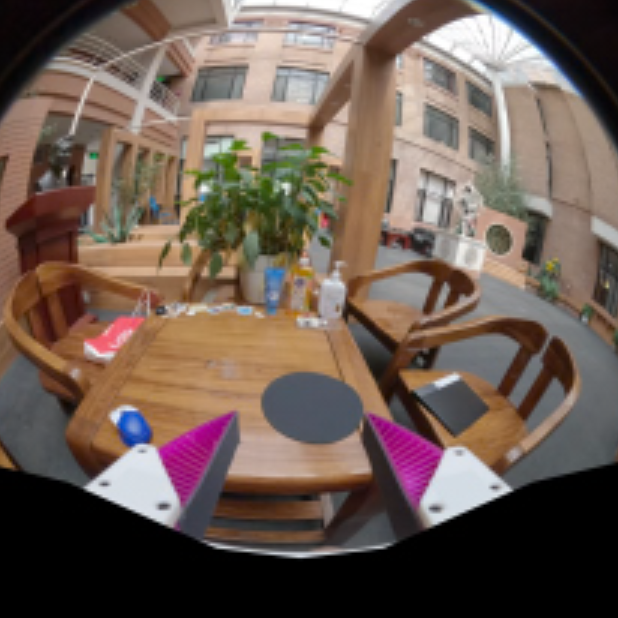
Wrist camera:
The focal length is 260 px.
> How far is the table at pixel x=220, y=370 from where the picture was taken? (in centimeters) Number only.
58.2
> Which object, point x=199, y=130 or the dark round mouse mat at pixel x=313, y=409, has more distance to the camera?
point x=199, y=130
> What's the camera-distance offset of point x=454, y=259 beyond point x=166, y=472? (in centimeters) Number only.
488.5
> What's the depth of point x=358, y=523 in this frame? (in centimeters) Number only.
45.9
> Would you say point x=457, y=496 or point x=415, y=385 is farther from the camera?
point x=415, y=385
